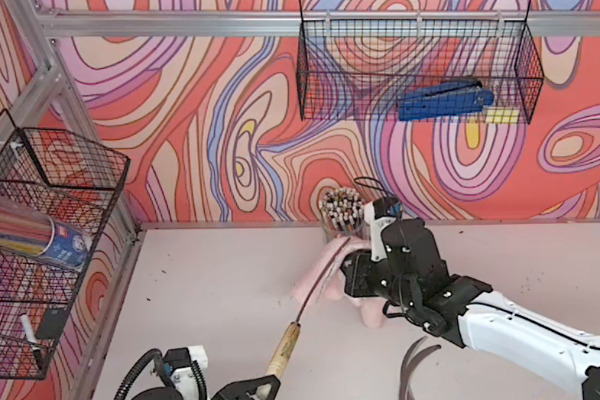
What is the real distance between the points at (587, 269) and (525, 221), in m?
0.19
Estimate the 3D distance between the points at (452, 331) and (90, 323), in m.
0.78
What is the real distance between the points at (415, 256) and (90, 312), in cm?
74.7
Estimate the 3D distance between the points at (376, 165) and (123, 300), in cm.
57.3
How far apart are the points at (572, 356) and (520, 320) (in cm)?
7.8
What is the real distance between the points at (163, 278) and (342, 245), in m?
0.46
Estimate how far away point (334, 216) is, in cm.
99.1
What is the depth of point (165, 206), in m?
1.23
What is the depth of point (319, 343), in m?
1.03
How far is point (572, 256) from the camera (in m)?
1.18
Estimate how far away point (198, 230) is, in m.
1.26
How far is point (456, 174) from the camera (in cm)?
117.5
